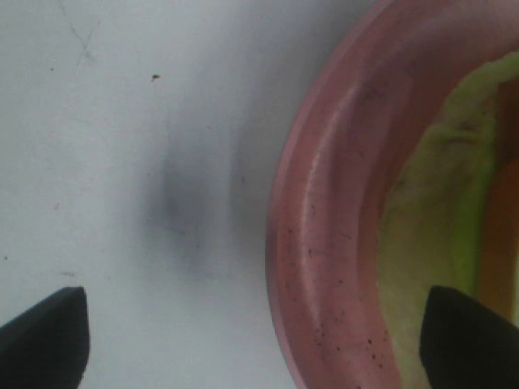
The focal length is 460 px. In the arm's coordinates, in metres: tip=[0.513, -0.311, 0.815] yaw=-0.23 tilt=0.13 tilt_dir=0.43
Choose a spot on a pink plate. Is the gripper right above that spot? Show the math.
Pink plate: at (386, 81)
Spot straight below the gripper: (237, 236)
Offset right in the picture ≈ 0.050 m
Offset up in the picture ≈ 0.060 m
Picture right, in the arm's axes = (cos(yaw), sin(yaw)) = (cos(-0.23), sin(-0.23)) = (0.974, -0.228)
Picture up, in the arm's axes = (-sin(yaw), cos(yaw)) = (0.228, 0.974)
Move = offset right * picture right + offset up * picture up = 0.050 * (0.974, -0.228) + 0.060 * (0.228, 0.974) = (0.062, 0.047) m
Goal = tip + move = (0.513, -0.311) + (0.062, 0.047) = (0.575, -0.264) m
Distance to move = sqrt(0.062^2 + 0.047^2) = 0.078 m
Lined up (within 0.02 m)? 0.078 >= 0.02, so no
